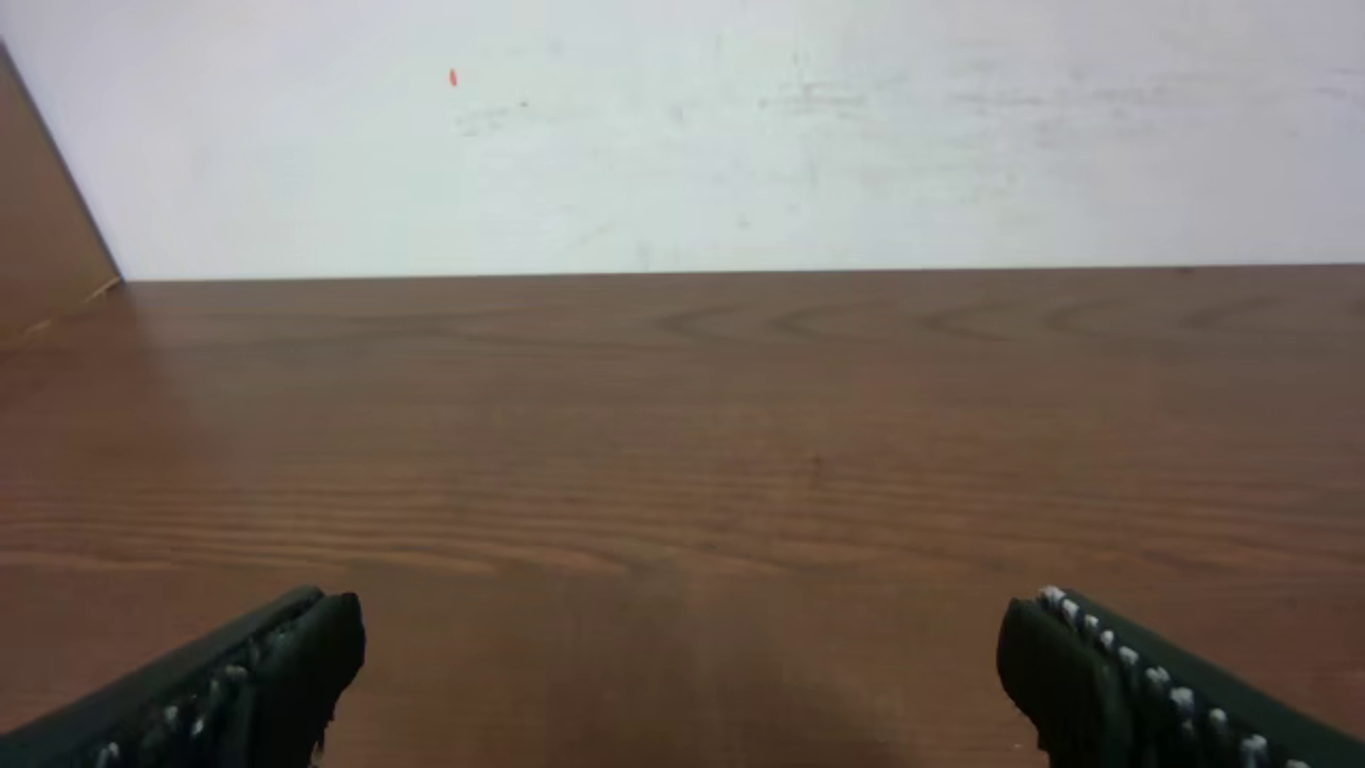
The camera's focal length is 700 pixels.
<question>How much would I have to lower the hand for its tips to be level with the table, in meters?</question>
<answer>0.171 m</answer>
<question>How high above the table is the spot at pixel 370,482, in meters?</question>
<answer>0.000 m</answer>
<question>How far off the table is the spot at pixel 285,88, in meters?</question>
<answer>0.166 m</answer>
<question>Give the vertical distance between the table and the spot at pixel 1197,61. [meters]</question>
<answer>0.165 m</answer>
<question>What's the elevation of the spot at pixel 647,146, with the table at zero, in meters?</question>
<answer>0.111 m</answer>
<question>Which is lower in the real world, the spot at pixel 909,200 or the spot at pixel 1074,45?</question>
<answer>the spot at pixel 909,200</answer>
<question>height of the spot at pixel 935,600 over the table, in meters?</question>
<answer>0.000 m</answer>
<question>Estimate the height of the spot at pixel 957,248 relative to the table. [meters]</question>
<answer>0.018 m</answer>
